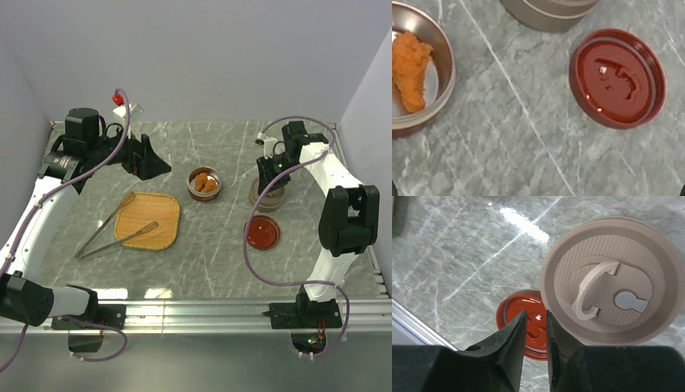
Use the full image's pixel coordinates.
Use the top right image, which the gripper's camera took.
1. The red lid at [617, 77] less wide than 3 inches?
No.
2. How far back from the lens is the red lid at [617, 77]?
About 22.3 inches.
